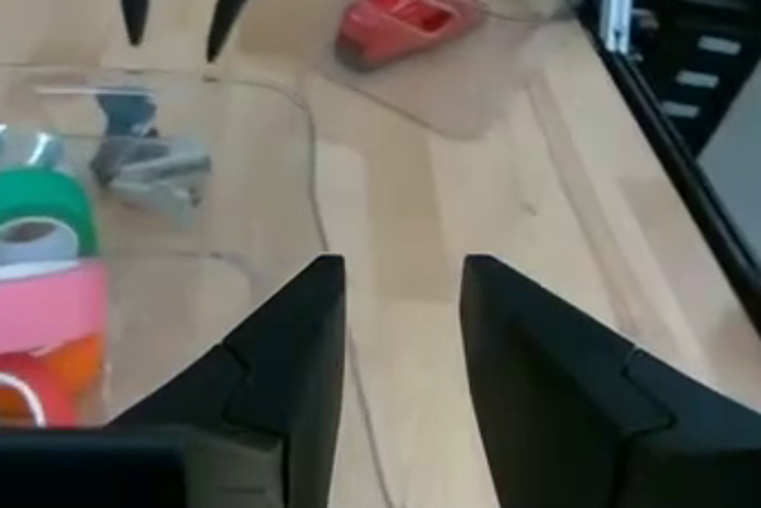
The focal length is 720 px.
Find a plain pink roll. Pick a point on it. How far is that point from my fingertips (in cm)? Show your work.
Where the fingertips would meet: at (400, 287), depth: about 11.0 cm
Plain pink roll: at (27, 306), depth: about 25.8 cm
Forward = object depth - fingertip depth = 25.8 - 11.0 = 14.8 cm
Right of the fingertips: about -12.0 cm
Down from the fingertips: about 3.3 cm
Distance = sqrt(forward^2 + right^2 + down^2) = sqrt(14.8^2 + (-12.0)^2 + 3.3^2) = 19.3 cm
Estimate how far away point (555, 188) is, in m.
0.501
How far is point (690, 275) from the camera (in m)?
0.457
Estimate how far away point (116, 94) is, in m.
0.420
